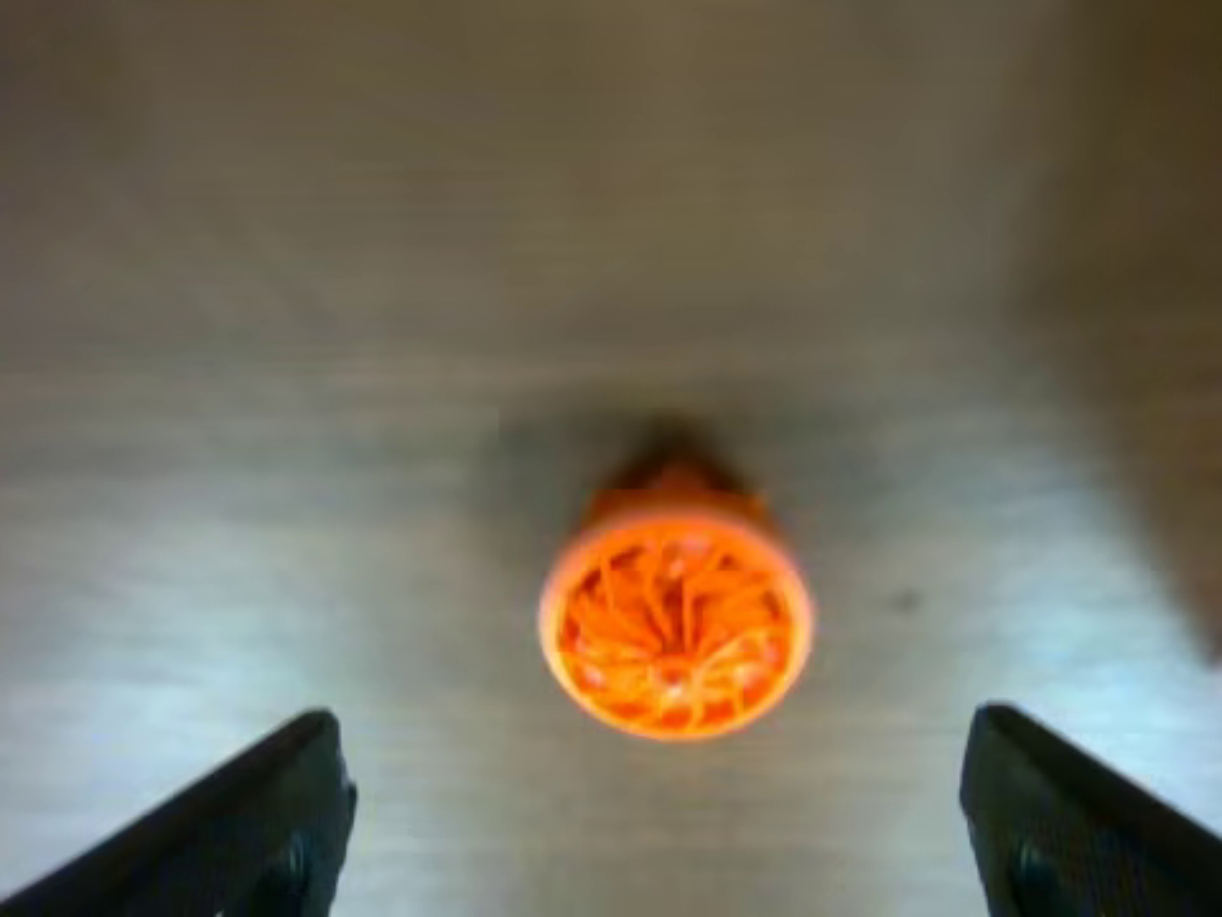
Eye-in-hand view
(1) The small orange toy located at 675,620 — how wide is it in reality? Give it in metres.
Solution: 0.049 m
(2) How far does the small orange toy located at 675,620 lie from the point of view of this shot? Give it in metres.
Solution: 0.150 m
